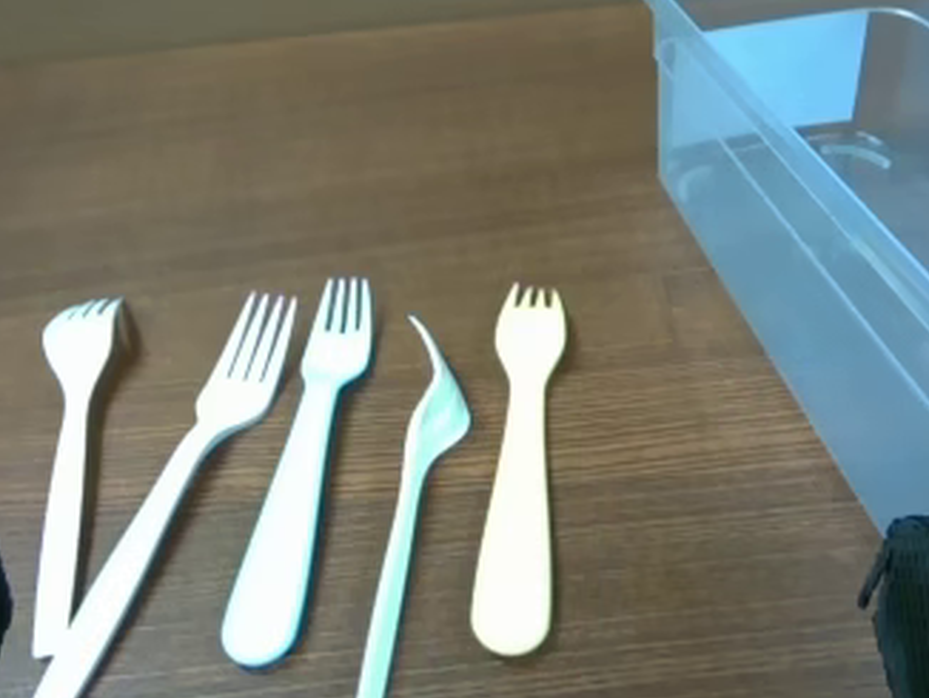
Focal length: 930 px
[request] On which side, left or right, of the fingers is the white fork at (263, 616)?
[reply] Going by the photo, left.
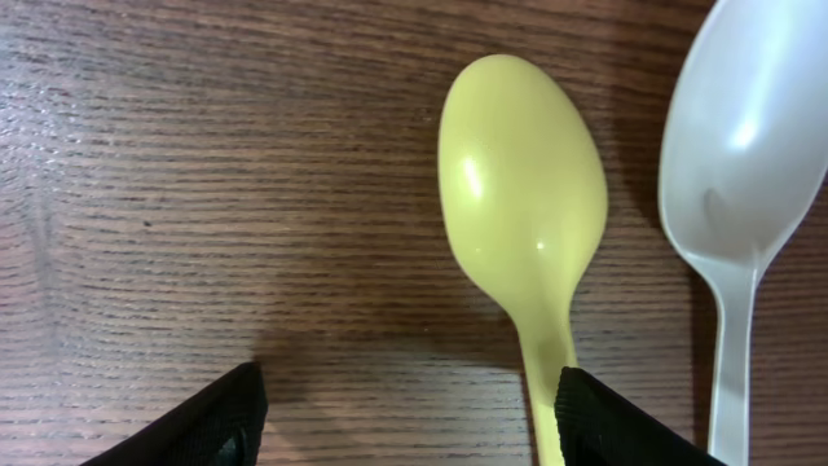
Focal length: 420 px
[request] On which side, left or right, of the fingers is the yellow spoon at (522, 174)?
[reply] Going by the photo, right.
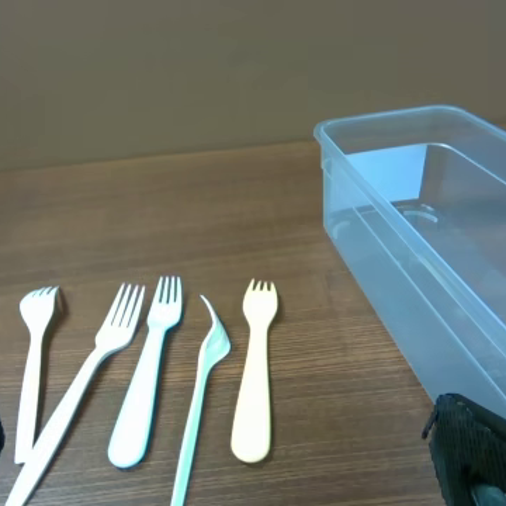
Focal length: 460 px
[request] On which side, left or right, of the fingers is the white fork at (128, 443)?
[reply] Going by the photo, left.
